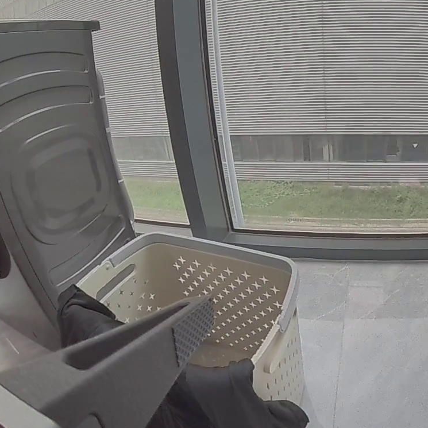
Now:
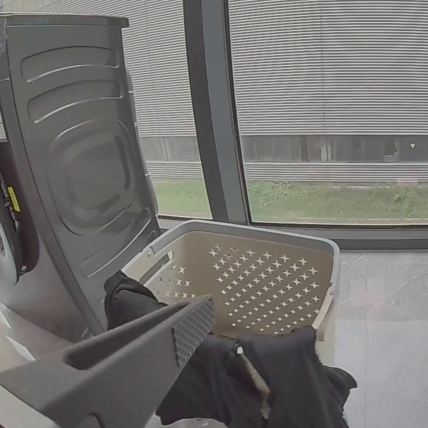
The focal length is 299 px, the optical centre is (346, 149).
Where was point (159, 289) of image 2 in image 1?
[120, 302]
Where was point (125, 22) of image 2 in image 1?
[97, 26]
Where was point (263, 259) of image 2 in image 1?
[225, 275]
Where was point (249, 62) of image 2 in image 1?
[226, 64]
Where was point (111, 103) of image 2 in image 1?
[80, 108]
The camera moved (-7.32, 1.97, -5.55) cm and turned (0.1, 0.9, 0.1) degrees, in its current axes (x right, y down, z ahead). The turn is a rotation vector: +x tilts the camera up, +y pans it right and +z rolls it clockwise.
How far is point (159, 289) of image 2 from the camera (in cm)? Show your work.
Match in image 1: (120, 302)
Lens distortion: too large to triangulate
Depth ≈ 50.8 cm
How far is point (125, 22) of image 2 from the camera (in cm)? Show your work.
Match in image 1: (97, 26)
Lens distortion: too large to triangulate
Depth ≈ 66.4 cm
